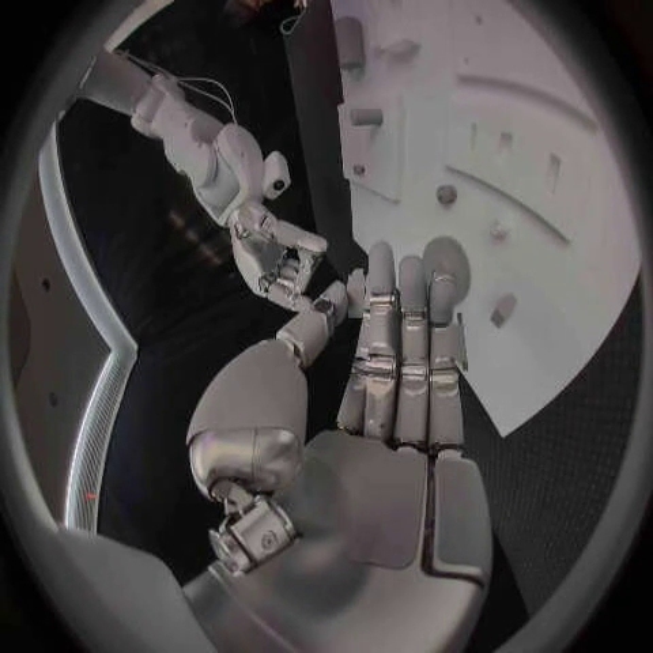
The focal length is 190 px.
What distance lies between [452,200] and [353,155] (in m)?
0.18

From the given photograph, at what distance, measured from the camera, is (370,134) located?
0.18 m

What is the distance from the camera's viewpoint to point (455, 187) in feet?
0.41

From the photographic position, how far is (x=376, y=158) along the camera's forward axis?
0.642 feet

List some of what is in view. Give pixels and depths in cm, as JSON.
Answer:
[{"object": "disc", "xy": [445, 260], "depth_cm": 15.7}]

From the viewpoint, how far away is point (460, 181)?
118mm

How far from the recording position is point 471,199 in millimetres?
116

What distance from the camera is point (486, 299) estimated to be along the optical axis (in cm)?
14.0

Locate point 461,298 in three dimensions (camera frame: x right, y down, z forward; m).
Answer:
(0.135, -0.023, 0.162)

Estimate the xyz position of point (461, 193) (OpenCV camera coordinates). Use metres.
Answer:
(0.115, -0.093, 0.123)

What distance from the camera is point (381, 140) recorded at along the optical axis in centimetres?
17.2

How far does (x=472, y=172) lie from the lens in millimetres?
98

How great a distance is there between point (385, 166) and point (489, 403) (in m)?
0.26

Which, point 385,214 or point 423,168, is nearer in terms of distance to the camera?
point 423,168

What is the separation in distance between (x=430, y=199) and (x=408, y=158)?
4.4 centimetres

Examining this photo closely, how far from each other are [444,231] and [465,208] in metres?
0.04
